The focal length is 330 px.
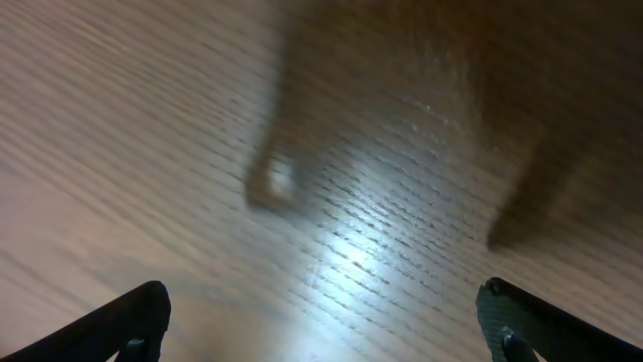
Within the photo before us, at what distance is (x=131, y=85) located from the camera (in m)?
0.11

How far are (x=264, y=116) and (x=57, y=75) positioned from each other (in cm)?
8.3

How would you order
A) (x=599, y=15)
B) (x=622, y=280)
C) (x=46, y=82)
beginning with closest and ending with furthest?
(x=599, y=15)
(x=622, y=280)
(x=46, y=82)

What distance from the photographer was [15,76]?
0.408 feet

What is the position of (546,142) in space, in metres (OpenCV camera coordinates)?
(0.060, -0.011, 0.087)

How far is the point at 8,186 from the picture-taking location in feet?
0.50

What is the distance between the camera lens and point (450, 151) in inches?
3.74

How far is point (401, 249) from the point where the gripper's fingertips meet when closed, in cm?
3.5

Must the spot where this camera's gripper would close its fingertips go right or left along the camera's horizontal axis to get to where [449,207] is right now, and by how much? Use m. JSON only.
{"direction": "right", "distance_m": 0.041}

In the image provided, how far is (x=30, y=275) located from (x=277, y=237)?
0.16m

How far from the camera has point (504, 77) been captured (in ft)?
0.28

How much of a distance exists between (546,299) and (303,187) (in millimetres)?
89

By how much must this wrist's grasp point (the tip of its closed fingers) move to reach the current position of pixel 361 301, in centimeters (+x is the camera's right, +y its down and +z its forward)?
(1.6, 1.3, 3.2)

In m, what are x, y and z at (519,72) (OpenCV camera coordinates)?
(0.050, -0.028, 0.082)

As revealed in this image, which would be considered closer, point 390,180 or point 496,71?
point 496,71

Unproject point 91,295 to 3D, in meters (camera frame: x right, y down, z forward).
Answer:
(-0.126, 0.061, 0.175)

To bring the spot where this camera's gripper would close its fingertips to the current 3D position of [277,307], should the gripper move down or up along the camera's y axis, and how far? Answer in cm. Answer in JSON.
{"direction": "down", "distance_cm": 2.1}

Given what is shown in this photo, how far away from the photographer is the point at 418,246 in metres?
0.11

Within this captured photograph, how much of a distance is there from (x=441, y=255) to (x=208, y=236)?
0.09 meters

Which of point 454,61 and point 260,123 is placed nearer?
point 454,61

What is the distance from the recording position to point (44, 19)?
0.364ft

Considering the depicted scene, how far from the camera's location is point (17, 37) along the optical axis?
0.12 m

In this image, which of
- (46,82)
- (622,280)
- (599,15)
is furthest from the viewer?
(46,82)

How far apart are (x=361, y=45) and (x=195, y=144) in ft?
0.22

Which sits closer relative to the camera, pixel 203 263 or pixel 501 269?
pixel 501 269

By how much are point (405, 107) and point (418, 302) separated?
2.86 inches

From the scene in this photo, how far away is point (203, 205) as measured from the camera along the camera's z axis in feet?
0.42
